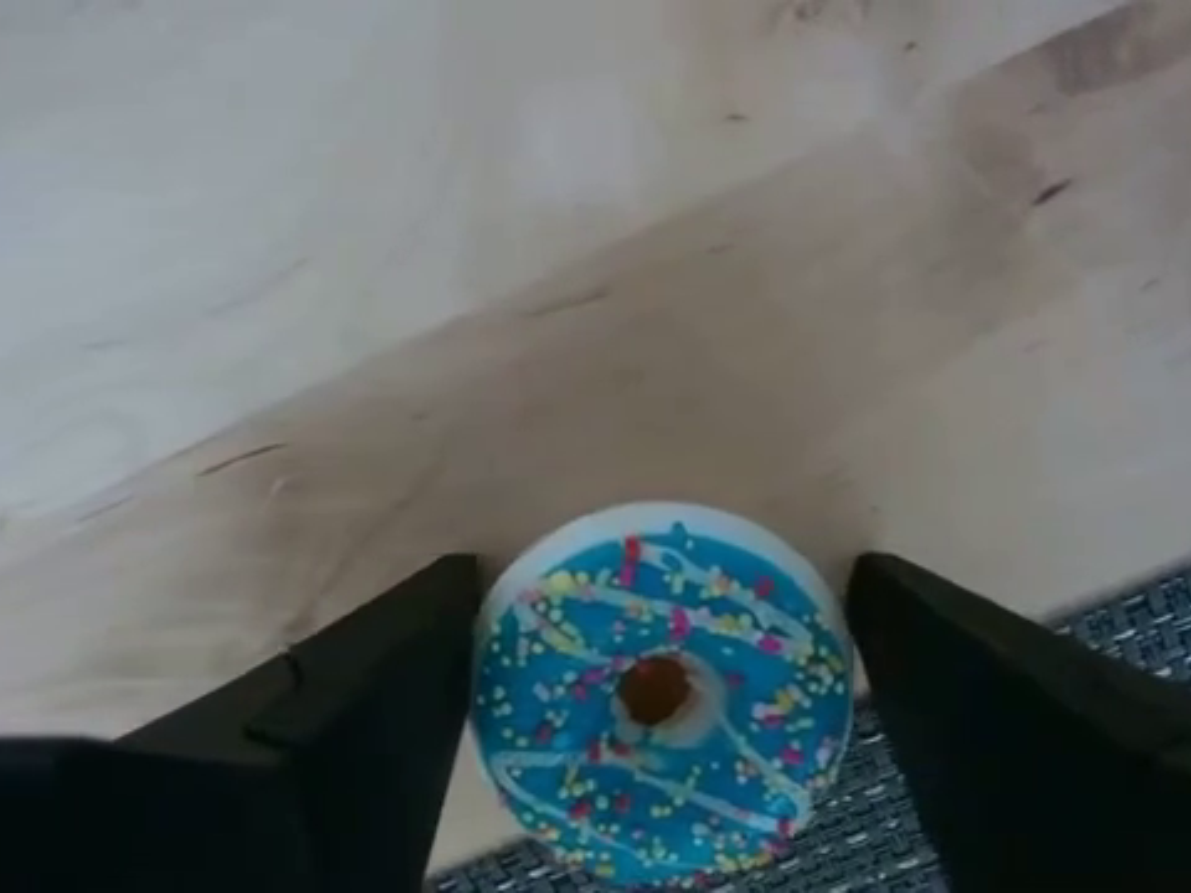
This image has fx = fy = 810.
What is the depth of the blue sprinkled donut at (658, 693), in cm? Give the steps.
True span ≈ 4.3 cm
Edges: (475, 694), (849, 694)
Span in the image = 849 - 475 = 374 px
Depth = focal length · true span / span in the image = 810 · 4.3 / 374 = 9.3 cm
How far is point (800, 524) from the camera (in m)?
0.106
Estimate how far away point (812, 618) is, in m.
0.091
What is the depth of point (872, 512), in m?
0.105
